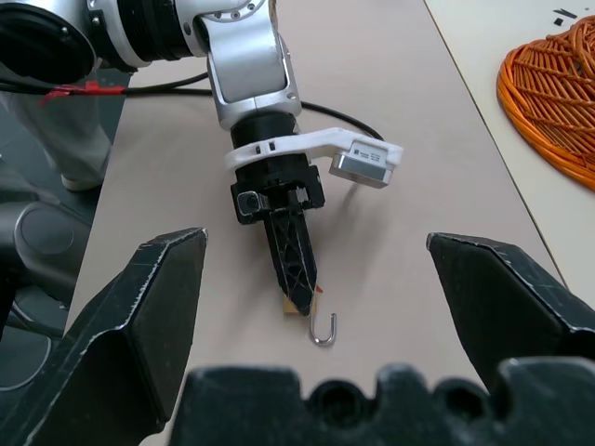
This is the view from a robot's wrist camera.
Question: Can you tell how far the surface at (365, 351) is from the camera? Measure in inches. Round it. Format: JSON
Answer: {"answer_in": 10}

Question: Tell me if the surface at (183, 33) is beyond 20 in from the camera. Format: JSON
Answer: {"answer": false}

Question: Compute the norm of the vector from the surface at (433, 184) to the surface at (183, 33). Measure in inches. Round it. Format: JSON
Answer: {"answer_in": 10}

